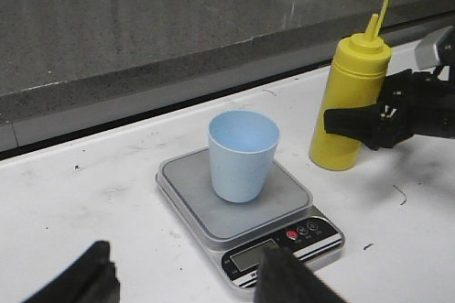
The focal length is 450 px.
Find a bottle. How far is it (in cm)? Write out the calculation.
Pixel: (362, 55)
Edge pixels: (332, 65), (383, 82)
Size in pixels = √((383 - 332)² + (82 - 65)²) = 54 px
True size ≈ 6.1 cm
Depth = focal length · true size / size in pixels = 450 · 6.1 / 54 = 50.8 cm
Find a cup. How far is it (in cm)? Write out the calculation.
Pixel: (243, 136)
Edge pixels: (243, 111), (243, 201)
Size in pixels = 201 - 111 = 90 px
True size ≈ 10.0 cm
Depth = focal length · true size / size in pixels = 450 · 10.0 / 90 = 50.0 cm
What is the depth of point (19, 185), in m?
0.570
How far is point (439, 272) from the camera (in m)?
0.484
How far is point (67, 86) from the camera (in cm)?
58.6
